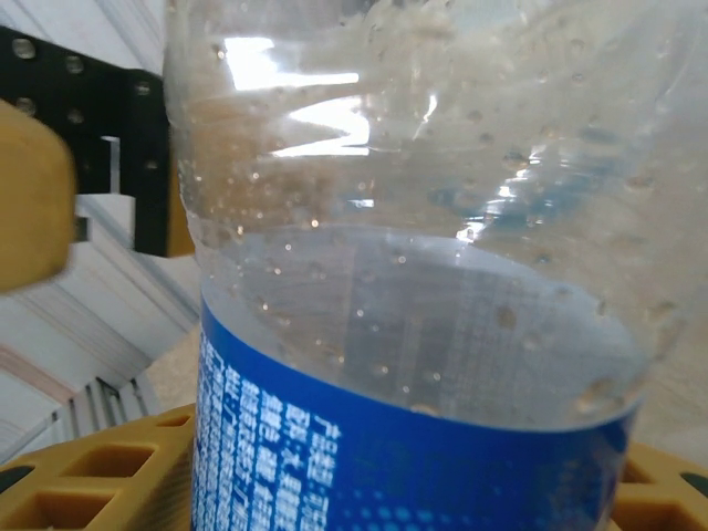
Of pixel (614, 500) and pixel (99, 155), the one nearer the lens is pixel (614, 500).
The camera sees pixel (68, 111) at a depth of 133 mm.
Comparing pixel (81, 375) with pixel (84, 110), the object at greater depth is pixel (81, 375).
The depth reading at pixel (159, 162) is 156 mm.
